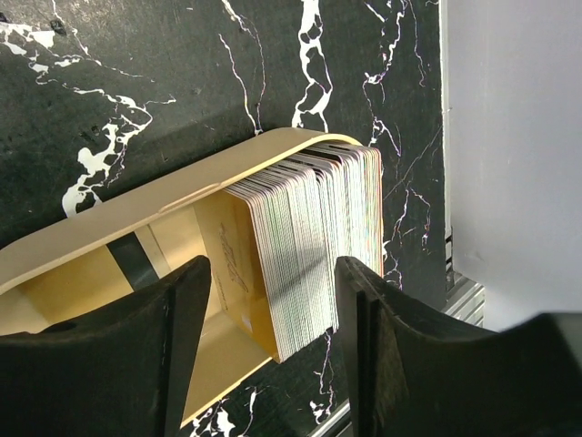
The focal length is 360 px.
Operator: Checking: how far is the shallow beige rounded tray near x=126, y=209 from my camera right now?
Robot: About 13.4 centimetres.
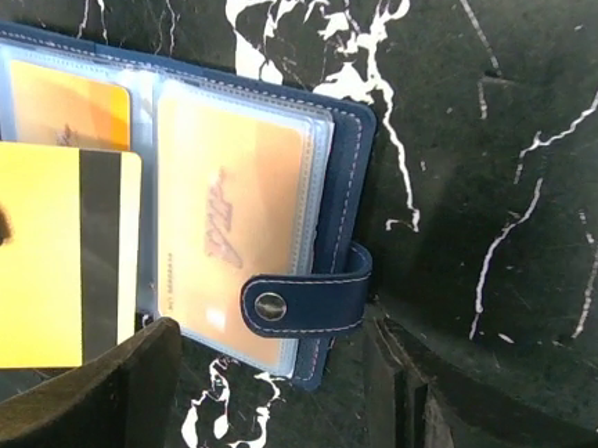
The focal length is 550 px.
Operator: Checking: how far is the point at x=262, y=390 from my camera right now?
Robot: About 21.6 centimetres.
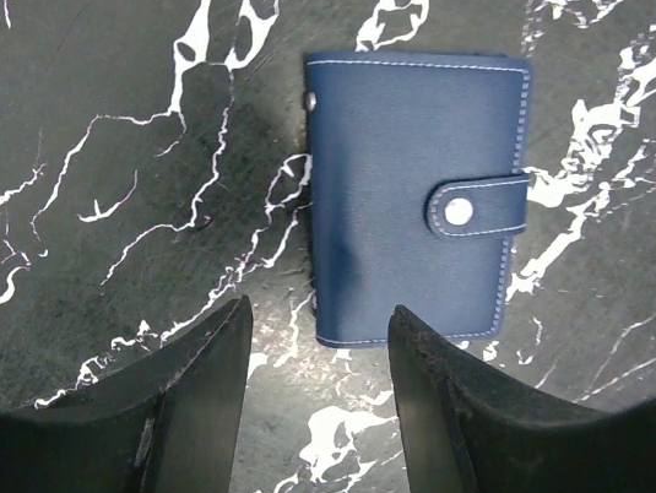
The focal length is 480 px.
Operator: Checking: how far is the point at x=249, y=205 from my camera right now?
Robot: About 18.2 centimetres.
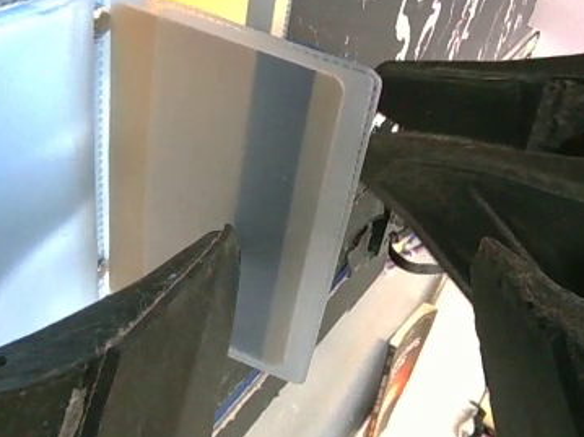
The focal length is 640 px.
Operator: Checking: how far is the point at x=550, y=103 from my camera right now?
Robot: About 18.7 centimetres.
